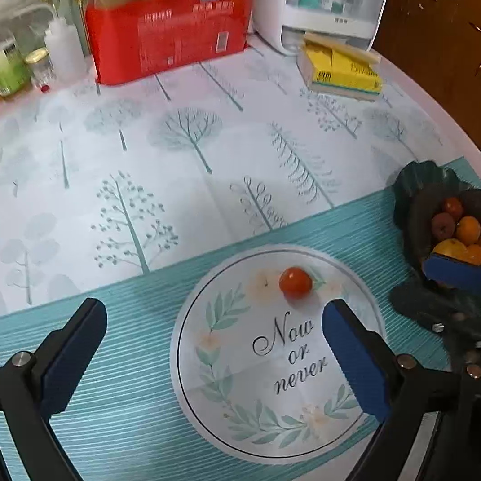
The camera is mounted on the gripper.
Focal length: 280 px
I need the width of the small red tomato. In mm, please.

28 mm

Between the yellow tissue pack located at (341,70) and the small red tomato located at (295,282), how far is it, in mm?

353 mm

